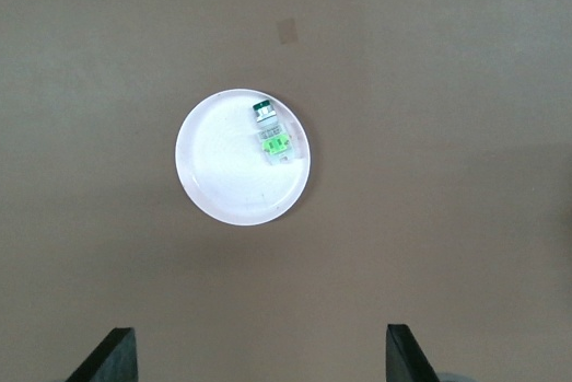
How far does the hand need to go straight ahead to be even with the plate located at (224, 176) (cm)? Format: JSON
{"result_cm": 43.1}
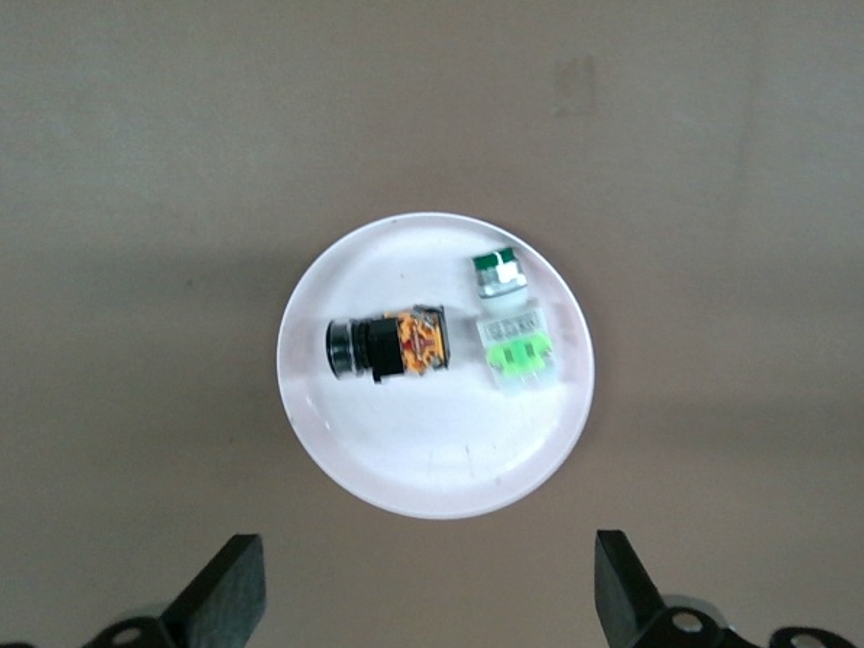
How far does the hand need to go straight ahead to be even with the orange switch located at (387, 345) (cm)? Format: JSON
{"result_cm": 15.2}
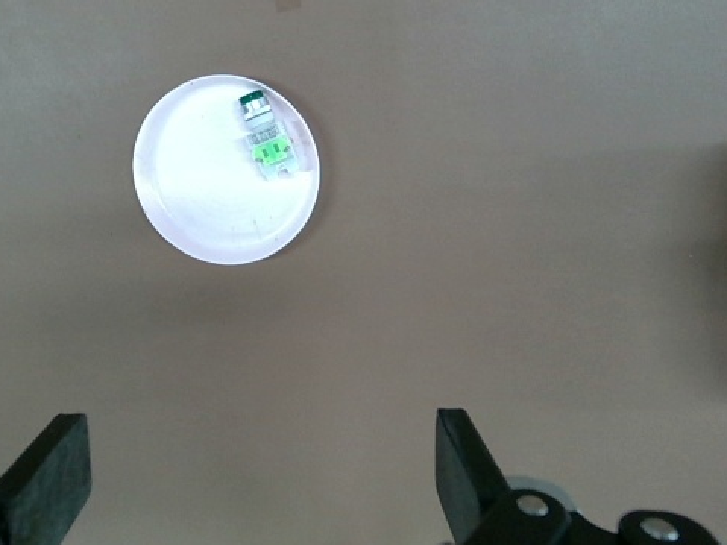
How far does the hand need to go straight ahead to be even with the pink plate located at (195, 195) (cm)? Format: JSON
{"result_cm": 43.1}
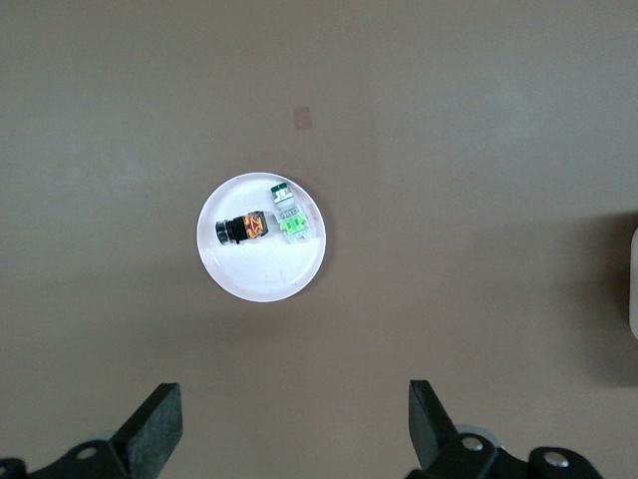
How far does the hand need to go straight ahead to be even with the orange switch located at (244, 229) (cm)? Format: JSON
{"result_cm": 37.6}
